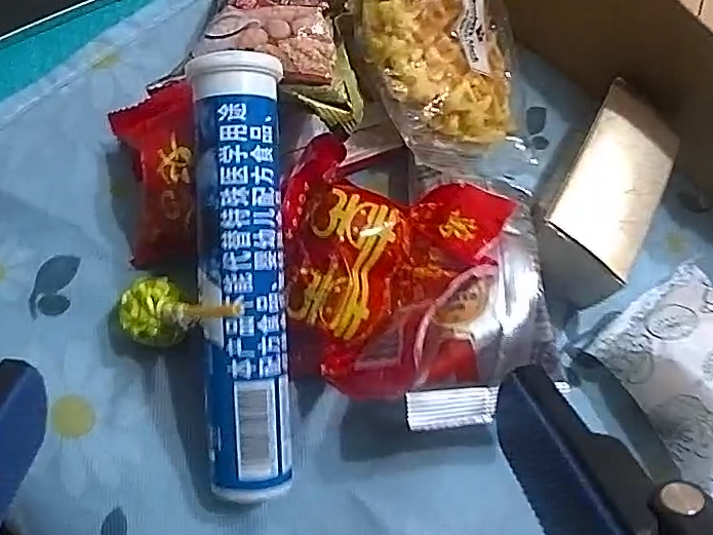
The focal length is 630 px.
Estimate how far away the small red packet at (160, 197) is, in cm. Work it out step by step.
Actual size ≈ 6.5 cm
Edge pixels: (147, 89), (168, 257)
Size in pixels = √((168 - 147)² + (257 - 89)²) = 169 px
Depth = focal length · actual size / size in pixels = 630 · 6.5 / 169 = 24.2 cm
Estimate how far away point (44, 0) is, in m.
0.28
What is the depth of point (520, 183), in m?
0.27
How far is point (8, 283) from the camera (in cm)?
22.9
